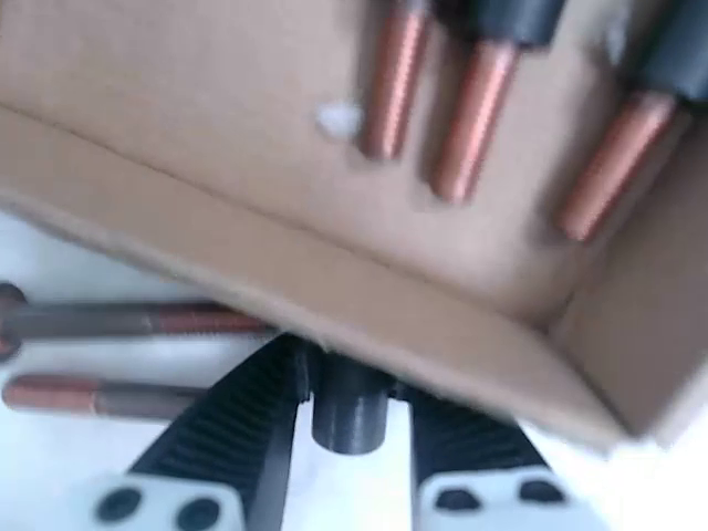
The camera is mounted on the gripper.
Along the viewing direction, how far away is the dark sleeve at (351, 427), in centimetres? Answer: ~11.9 centimetres.
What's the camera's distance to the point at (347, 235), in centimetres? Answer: ~11.6 centimetres.
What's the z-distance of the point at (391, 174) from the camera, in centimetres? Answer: ~11.1 centimetres.
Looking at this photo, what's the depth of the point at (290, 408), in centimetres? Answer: ~10.9 centimetres.
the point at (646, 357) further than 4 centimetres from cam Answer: Yep.
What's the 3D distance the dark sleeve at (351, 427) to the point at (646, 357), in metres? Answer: ~0.065 metres.
